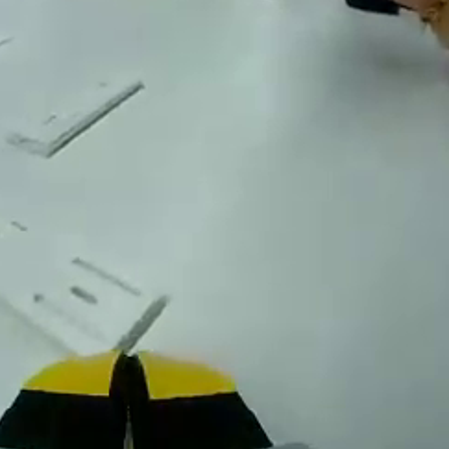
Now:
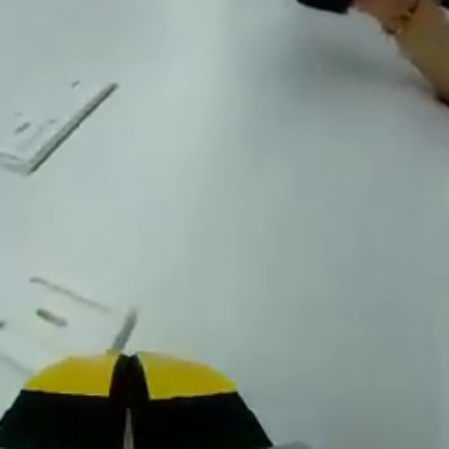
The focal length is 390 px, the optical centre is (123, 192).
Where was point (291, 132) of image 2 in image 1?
[313, 122]
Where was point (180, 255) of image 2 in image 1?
[174, 227]
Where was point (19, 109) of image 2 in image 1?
[58, 107]
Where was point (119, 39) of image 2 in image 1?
[162, 46]
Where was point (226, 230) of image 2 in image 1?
[225, 207]
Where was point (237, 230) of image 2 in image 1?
[236, 207]
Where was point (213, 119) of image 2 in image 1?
[236, 111]
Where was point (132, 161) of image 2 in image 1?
[149, 148]
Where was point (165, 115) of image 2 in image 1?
[189, 109]
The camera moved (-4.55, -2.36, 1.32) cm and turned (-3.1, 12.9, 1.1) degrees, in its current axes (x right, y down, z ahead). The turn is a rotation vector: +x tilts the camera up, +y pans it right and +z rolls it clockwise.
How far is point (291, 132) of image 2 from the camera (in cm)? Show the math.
Same point in image 1: (313, 122)
Lens distortion: too large to triangulate
Depth by eye ~ 26.4 cm
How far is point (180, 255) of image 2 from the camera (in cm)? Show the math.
Same point in image 1: (174, 227)
Lens distortion: small
With the camera's turn undone = (174, 227) rotated by (3.1, -12.9, -1.1) degrees = (86, 205)
Parallax in x = 86 - 180 = -94 px
Pixels from centre = 86 - 123 = -37 px
Depth = (focal length * move right - pixels from centre * move ahead) / parallax = (390 * (-4.55) - (-37) * 1.32) / (-94) = (-1774.5 - (-48.84)) / (-94) = -1725.66 / (-94) = 18.4 cm
